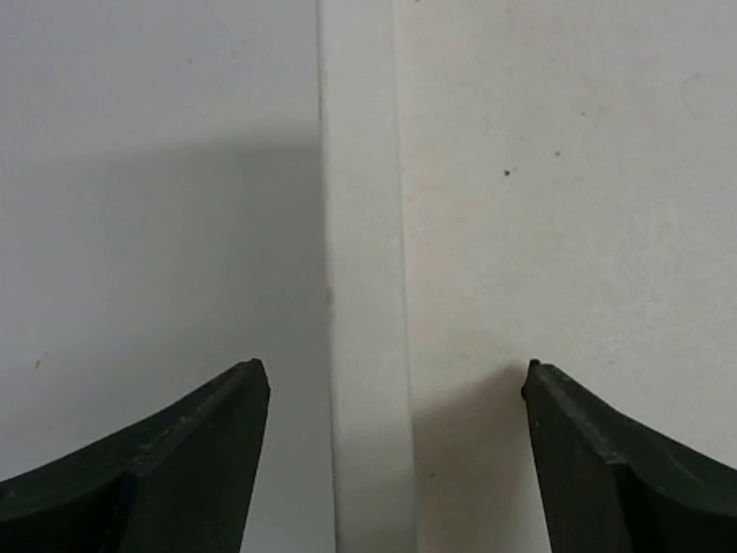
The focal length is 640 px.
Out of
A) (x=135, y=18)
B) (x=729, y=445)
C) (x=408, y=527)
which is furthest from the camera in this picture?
(x=135, y=18)

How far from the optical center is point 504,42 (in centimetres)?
15.7

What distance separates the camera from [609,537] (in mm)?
81

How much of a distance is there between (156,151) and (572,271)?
313 mm

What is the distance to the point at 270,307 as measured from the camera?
1.278 feet

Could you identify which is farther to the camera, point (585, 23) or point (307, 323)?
point (307, 323)

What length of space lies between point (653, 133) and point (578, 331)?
0.05m

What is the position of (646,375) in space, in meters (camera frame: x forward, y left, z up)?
(0.150, -0.068, -0.024)

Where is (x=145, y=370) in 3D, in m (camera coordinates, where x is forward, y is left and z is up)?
(0.384, 0.131, -0.056)

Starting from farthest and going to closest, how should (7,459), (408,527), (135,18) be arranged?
(135,18) → (7,459) → (408,527)

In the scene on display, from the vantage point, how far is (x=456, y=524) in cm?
14.4

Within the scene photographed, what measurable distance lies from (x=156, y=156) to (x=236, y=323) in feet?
0.37

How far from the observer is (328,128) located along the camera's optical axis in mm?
118

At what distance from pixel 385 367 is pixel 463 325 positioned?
41 millimetres

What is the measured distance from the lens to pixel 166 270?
391 mm

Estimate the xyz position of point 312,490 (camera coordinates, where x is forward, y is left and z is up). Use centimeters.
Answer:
(37.7, 3.3, -12.7)

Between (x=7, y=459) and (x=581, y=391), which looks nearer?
(x=581, y=391)

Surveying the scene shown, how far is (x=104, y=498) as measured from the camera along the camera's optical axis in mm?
78

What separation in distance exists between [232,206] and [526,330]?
27.9 centimetres

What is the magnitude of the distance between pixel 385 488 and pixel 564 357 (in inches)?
2.41

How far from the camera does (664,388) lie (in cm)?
15.0

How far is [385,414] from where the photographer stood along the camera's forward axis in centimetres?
11.3

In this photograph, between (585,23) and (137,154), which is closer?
(585,23)
